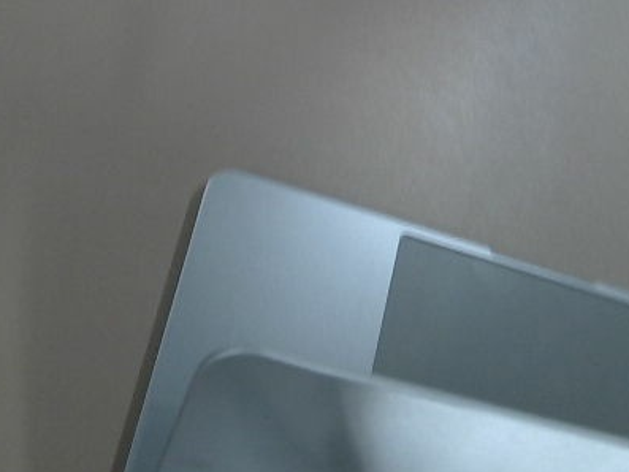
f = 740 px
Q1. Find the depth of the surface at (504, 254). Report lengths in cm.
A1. about 33.9 cm

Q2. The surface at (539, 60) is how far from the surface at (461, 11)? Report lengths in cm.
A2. about 4.6 cm

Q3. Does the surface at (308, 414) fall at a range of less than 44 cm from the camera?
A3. yes

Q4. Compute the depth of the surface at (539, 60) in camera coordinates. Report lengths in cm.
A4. about 36.4 cm

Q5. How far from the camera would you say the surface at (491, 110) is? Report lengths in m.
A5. about 0.353 m

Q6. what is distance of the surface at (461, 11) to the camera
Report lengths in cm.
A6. about 35.6 cm

